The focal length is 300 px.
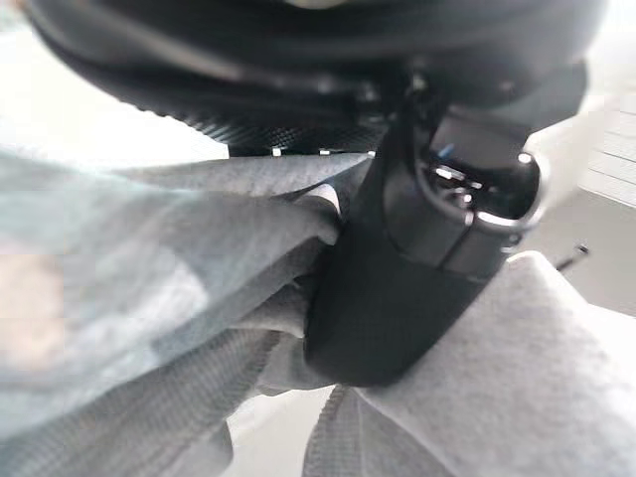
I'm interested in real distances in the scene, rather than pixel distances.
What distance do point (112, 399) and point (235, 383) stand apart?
0.026m

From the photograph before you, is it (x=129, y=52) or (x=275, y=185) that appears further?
(x=275, y=185)

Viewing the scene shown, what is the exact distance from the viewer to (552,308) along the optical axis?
62 mm

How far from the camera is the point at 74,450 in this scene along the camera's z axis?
0.203ft

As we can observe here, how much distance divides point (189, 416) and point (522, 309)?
0.263 feet

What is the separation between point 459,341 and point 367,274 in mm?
27

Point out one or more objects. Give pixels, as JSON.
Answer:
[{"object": "garment", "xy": [180, 288]}]

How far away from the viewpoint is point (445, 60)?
0.046 meters

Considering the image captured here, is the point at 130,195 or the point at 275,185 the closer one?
the point at 130,195

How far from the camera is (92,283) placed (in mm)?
54

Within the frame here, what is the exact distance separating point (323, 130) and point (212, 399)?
7.0cm

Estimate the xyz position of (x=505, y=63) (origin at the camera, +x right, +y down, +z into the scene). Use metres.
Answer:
(0.026, -0.028, 0.045)

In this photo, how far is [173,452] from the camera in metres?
0.072

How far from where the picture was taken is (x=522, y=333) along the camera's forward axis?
0.062 metres

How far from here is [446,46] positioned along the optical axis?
0.144 ft

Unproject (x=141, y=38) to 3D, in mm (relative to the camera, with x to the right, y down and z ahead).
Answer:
(-28, -32, 45)

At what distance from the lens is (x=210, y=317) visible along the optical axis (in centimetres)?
6.8
